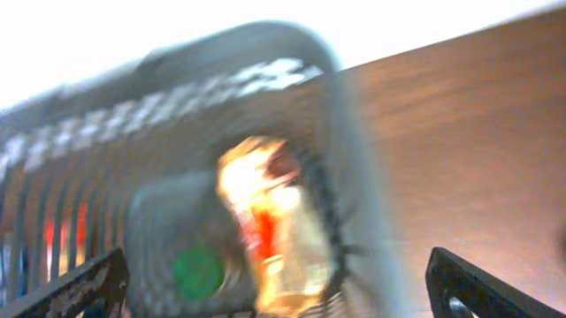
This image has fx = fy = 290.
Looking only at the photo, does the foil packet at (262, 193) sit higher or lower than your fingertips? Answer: higher
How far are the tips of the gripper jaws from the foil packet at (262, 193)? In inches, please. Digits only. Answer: 9.8
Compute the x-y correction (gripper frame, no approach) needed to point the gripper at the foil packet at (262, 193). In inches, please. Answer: left 0.9; down 4.3
